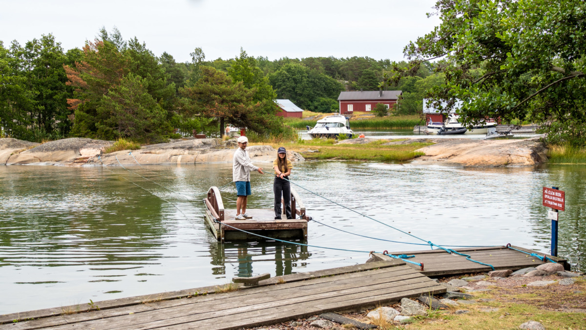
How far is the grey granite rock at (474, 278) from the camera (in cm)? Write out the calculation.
Edge pixels: (463, 279), (485, 275)
Real size ≈ 33.1 cm
Size in the image = √((485 − 463)² + (279 − 275)²) = 22 px
Focal length ≈ 460 px
Depth = focal length × real size ÷ size in the image = 460 × 33.1 ÷ 22 = 692.1 cm
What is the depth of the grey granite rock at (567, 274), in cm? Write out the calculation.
Edge pixels: (557, 273), (579, 273)
Real size ≈ 33.4 cm
Size in the image = 579 − 557 = 22 px
Depth = focal length × real size ÷ size in the image = 460 × 33.4 ÷ 22 = 698.4 cm
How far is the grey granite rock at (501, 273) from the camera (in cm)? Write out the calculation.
Edge pixels: (488, 274), (512, 272)
Real size ≈ 36.2 cm
Size in the image = √((512 − 488)² + (274 − 272)²) = 24 px
Depth = focal length × real size ÷ size in the image = 460 × 36.2 ÷ 24 = 693.8 cm
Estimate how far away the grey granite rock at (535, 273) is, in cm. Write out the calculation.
Edge pixels: (523, 275), (547, 273)
Real size ≈ 36.1 cm
Size in the image = √((547 − 523)² + (275 − 273)²) = 24 px
Depth = focal length × real size ÷ size in the image = 460 × 36.1 ÷ 24 = 691.9 cm
